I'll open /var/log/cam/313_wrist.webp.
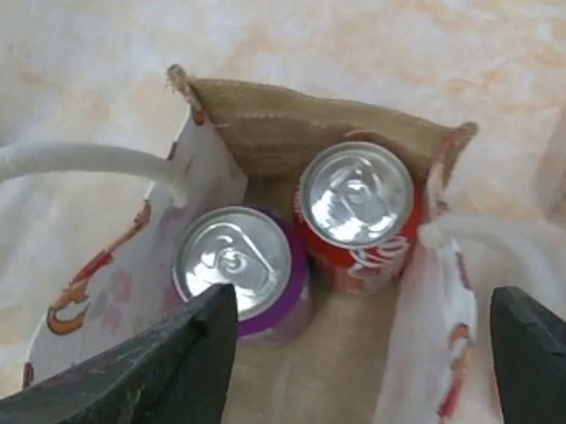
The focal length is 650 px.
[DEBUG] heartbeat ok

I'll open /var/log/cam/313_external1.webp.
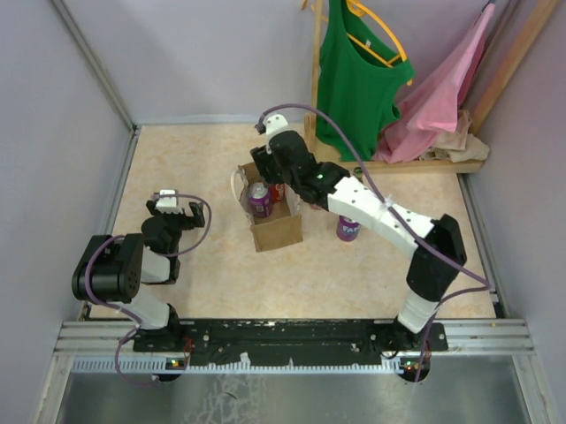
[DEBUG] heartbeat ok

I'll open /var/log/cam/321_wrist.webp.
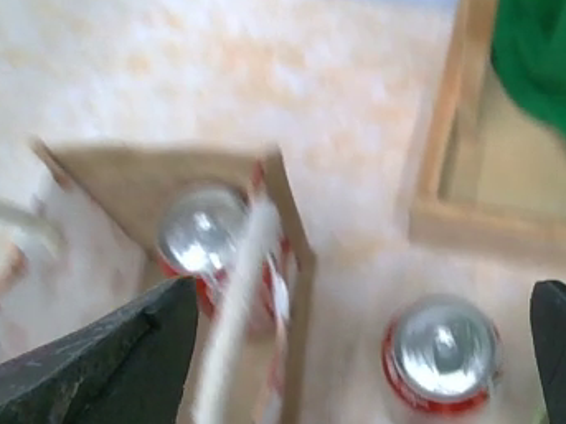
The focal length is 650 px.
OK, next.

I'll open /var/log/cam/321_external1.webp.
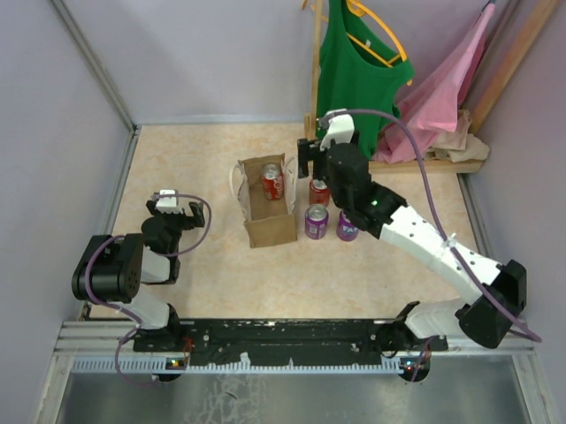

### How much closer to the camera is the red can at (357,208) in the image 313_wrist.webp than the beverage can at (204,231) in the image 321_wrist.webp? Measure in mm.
54 millimeters.

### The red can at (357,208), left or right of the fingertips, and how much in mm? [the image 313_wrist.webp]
Left by 7 millimeters.

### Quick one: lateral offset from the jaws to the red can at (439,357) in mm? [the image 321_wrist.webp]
Right by 34 millimeters.

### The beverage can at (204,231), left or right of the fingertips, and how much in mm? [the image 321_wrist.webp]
Left by 95 millimeters.

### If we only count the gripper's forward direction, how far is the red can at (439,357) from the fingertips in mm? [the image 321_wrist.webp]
About 70 millimeters.

